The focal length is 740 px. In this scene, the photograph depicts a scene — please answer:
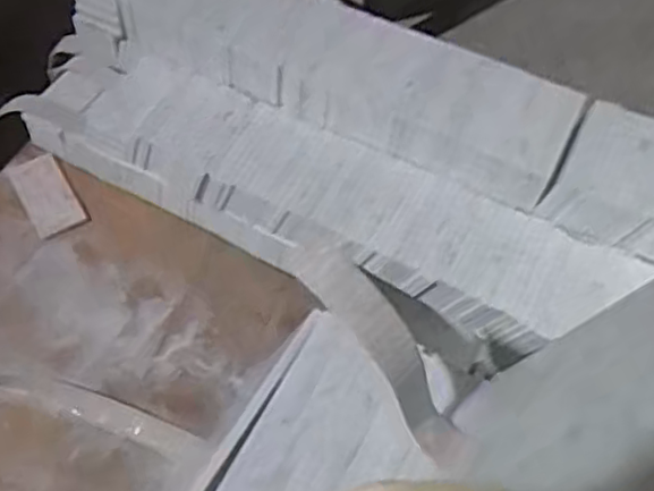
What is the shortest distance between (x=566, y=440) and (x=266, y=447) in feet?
0.876

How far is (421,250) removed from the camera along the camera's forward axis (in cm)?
94.5

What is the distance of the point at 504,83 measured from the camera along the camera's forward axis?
980 mm

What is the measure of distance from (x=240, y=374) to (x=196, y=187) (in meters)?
0.264

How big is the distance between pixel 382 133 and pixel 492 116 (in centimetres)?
13.6

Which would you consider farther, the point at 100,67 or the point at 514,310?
the point at 100,67

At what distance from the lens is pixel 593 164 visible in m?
0.934

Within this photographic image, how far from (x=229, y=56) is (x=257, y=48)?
48mm

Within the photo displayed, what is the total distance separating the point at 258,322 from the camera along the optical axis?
1.018 metres

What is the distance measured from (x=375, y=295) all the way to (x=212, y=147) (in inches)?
20.95

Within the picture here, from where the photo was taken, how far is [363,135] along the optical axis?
982 mm

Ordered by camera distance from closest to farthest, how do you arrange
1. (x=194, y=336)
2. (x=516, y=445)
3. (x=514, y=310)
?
(x=516, y=445)
(x=514, y=310)
(x=194, y=336)

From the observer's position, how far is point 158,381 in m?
0.969

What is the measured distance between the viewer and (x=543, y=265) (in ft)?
3.081

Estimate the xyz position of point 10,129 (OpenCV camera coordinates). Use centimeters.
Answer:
(-48.9, -17.9, 110.6)

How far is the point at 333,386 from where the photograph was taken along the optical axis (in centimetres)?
67.1

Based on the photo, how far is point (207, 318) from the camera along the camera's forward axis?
3.344 feet

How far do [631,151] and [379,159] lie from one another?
30.2 centimetres

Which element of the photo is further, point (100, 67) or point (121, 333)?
point (100, 67)

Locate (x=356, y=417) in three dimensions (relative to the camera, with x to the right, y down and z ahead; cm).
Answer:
(2.6, 15.6, 66.2)

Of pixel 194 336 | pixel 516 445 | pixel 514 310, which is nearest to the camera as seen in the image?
pixel 516 445

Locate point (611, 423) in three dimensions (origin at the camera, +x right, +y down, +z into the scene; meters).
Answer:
(0.163, 0.104, 0.440)
